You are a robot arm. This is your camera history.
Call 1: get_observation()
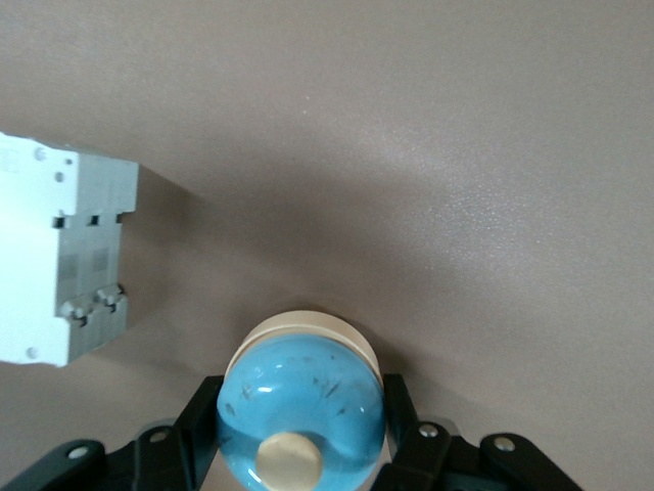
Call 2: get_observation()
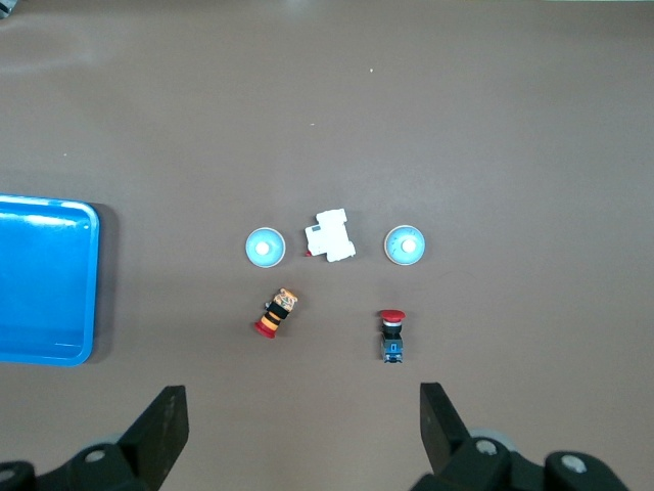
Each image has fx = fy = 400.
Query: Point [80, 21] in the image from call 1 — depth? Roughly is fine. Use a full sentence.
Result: Point [80, 21] in the image from call 1 sits 6 inches from the camera.
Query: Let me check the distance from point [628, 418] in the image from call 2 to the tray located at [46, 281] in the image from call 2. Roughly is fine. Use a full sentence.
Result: Measured point to point, point [628, 418] in the image from call 2 and the tray located at [46, 281] in the image from call 2 are 39 inches apart.
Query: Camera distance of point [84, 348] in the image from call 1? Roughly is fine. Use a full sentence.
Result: The camera's distance to point [84, 348] in the image from call 1 comes out to 6 inches.
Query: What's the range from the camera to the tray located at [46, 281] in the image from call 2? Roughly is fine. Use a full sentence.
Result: The camera is separated from the tray located at [46, 281] in the image from call 2 by 25 inches.
